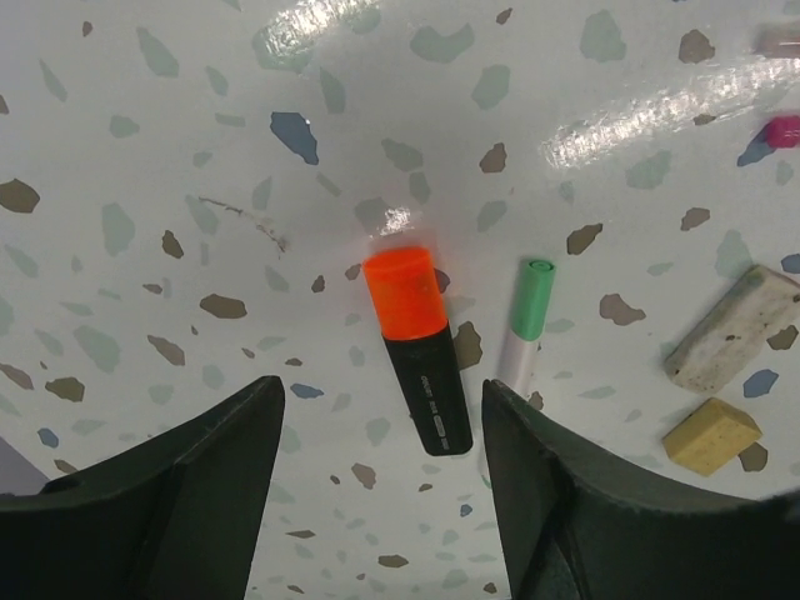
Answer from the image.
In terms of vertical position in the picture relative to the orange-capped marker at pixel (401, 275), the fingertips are further down.
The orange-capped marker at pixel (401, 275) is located 4.7 centimeters from the end effector's fingertips.
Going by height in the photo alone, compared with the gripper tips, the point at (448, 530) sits lower.
